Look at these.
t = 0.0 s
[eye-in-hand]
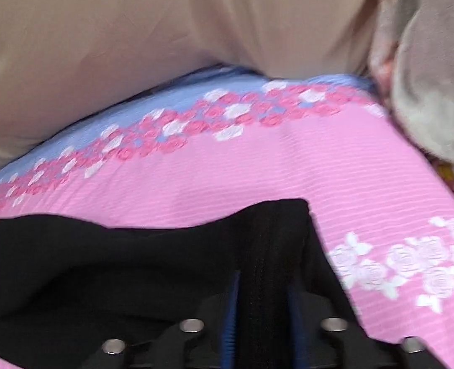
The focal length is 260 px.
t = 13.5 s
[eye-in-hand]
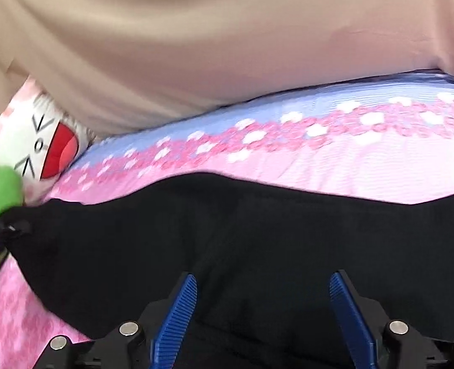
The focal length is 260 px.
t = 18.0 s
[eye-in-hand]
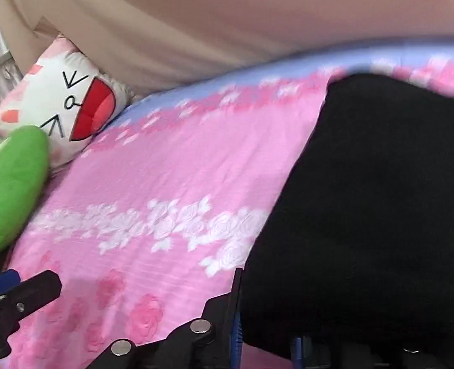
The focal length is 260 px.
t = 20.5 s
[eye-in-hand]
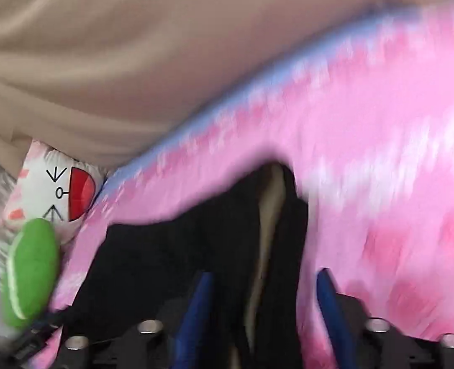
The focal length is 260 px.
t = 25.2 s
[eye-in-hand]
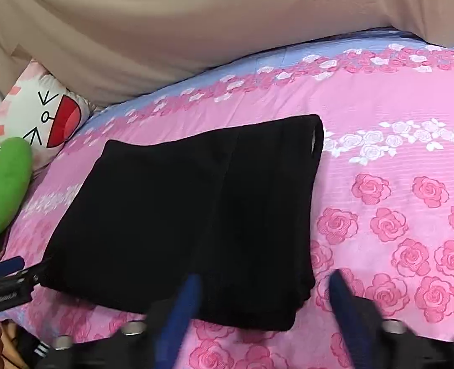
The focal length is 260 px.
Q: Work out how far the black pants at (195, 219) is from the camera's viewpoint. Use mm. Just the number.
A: 196
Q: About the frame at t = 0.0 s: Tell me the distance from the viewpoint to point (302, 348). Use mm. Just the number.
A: 66
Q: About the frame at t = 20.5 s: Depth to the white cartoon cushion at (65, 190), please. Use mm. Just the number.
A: 784
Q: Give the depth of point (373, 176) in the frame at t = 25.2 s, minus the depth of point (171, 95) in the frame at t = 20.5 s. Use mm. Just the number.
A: -343
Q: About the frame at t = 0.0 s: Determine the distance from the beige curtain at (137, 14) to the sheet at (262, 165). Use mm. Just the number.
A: 310
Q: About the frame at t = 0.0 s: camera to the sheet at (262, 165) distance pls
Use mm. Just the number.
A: 267
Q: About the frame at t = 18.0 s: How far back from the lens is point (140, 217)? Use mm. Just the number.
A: 252
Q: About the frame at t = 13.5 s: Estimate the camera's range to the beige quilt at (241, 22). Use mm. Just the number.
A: 356
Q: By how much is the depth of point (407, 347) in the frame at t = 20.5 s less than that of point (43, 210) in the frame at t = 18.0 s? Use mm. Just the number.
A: 400
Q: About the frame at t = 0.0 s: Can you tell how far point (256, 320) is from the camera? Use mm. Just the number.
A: 106
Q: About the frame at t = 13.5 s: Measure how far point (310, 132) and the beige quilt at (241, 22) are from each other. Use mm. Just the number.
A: 211
